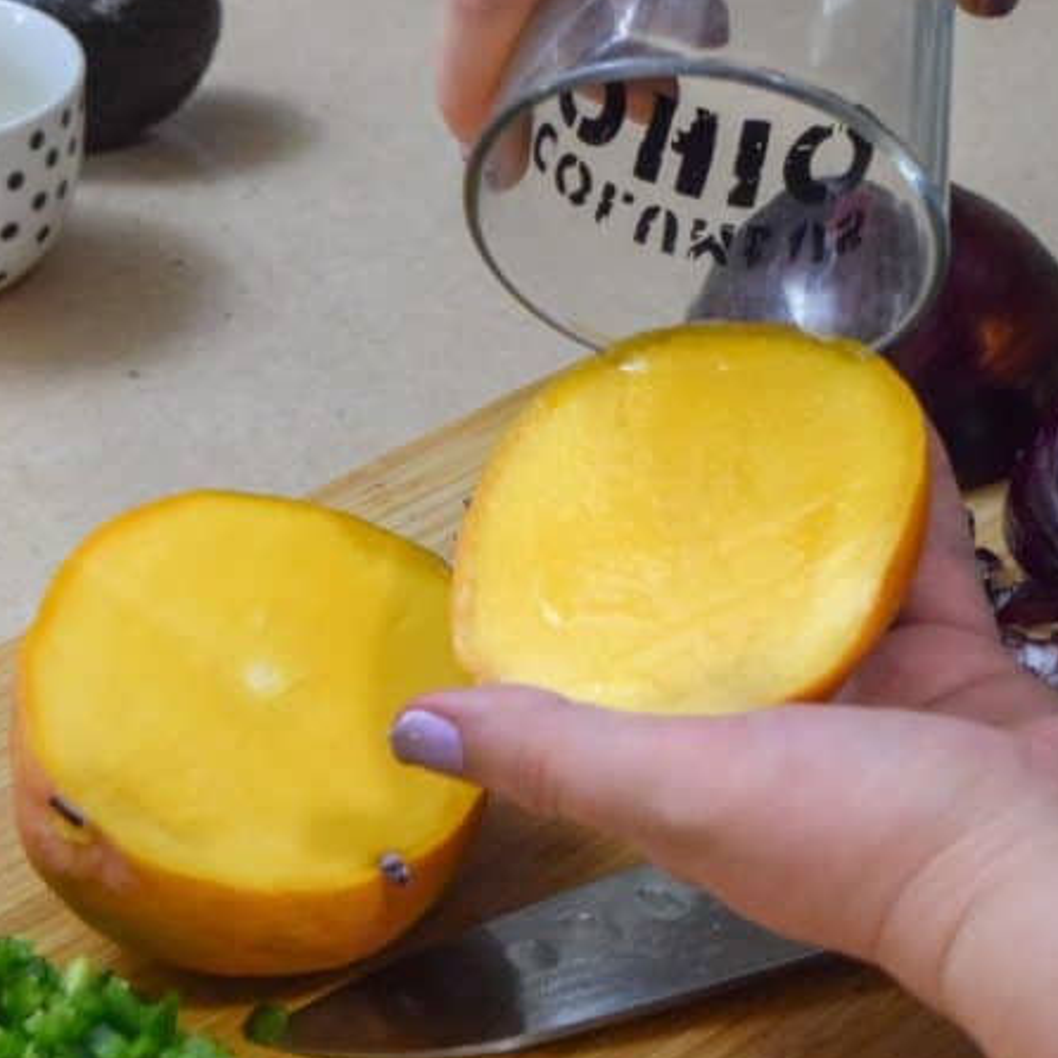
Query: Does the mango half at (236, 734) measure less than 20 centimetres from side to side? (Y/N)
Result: Y
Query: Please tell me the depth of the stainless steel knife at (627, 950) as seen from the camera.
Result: about 93.2 centimetres
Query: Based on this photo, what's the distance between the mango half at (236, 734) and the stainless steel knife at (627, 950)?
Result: about 8.4 centimetres
